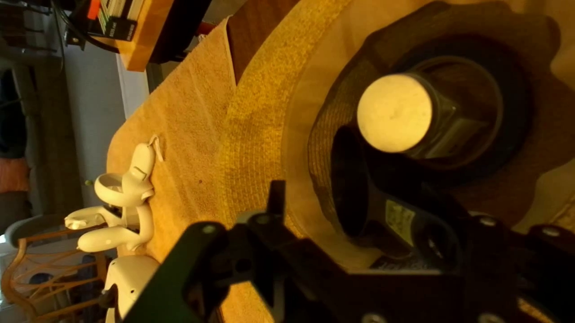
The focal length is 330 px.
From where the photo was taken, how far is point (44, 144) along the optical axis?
3558 millimetres

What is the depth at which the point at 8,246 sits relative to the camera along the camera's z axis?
3407 mm

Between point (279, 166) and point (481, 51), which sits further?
point (279, 166)

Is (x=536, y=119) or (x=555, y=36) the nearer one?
(x=555, y=36)

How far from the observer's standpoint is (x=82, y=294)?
220.8 cm

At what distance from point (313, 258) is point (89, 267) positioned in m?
2.702

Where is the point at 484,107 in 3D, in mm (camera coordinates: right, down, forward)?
(133, -38, 226)

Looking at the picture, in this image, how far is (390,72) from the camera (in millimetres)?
262

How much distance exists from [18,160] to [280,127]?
4.335 metres

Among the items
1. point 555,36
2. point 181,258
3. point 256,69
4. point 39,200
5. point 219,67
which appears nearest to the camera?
point 181,258

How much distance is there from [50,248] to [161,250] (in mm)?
2835

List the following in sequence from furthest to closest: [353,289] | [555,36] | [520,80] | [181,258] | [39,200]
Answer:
[39,200] > [520,80] > [555,36] > [181,258] > [353,289]

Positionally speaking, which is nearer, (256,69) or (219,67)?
(256,69)

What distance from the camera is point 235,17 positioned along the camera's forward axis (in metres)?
0.444

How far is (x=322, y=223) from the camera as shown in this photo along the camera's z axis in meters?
0.254

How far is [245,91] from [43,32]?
448.9 cm

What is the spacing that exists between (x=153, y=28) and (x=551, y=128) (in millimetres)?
509

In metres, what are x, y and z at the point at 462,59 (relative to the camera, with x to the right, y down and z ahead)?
(0.119, -0.071, 0.227)

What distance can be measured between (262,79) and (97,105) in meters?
3.535

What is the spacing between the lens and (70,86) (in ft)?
12.319

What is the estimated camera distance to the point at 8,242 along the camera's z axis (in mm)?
3250

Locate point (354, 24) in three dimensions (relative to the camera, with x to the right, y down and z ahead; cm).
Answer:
(4.2, -9.0, 21.5)

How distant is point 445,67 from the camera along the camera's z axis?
0.243m
